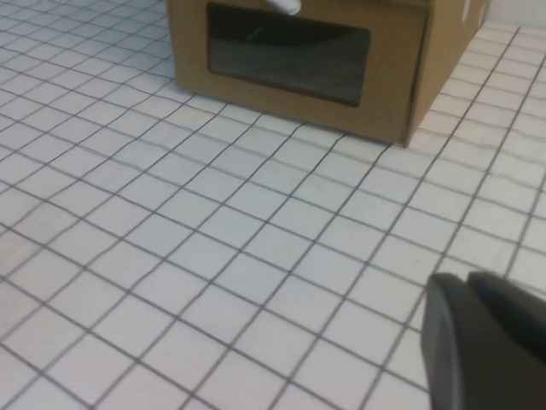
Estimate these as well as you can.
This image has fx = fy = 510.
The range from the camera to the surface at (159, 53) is 71.3 cm.
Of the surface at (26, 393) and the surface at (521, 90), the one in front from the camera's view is the surface at (26, 393).
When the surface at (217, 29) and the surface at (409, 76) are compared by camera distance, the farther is the surface at (217, 29).
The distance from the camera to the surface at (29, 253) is 43.3 cm.
